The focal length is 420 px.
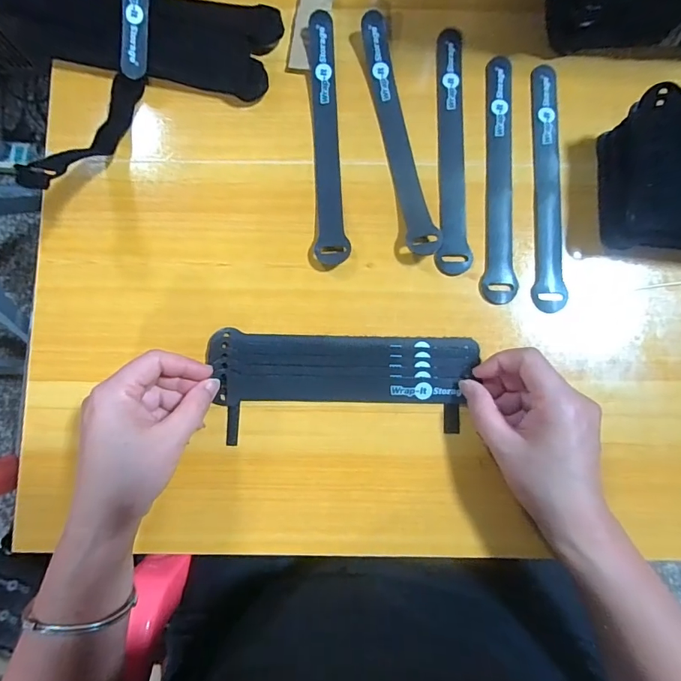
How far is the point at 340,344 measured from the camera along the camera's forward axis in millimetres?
323

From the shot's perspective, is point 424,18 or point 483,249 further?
point 424,18

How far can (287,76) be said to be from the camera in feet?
1.192

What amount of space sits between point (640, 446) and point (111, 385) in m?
0.380

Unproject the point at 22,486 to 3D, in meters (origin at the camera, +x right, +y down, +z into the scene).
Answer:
(-0.237, 0.109, 0.316)

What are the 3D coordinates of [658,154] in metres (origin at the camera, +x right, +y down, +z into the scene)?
(0.227, -0.133, 0.302)

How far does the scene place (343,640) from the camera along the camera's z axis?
25.7cm

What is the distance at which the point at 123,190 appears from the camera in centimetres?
34.6

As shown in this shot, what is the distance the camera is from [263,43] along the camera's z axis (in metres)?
0.360

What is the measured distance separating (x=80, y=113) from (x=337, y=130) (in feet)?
0.727

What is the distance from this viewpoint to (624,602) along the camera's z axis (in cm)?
24.5

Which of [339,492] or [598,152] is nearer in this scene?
[339,492]

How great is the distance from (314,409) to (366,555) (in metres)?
0.113

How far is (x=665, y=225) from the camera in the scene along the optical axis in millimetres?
320

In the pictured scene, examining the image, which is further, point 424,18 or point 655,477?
point 424,18

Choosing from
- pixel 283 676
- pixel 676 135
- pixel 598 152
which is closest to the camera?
pixel 283 676

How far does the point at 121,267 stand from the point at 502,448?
0.309m

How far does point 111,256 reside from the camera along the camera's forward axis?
33.4 cm

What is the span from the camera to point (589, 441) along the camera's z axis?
10.32 inches

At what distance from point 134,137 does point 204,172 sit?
0.065 m

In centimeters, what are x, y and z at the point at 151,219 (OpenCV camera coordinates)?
(-15.3, -9.8, 34.4)

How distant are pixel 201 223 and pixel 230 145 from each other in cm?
7.2

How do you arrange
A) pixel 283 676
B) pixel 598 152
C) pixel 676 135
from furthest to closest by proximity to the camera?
pixel 598 152 > pixel 676 135 > pixel 283 676
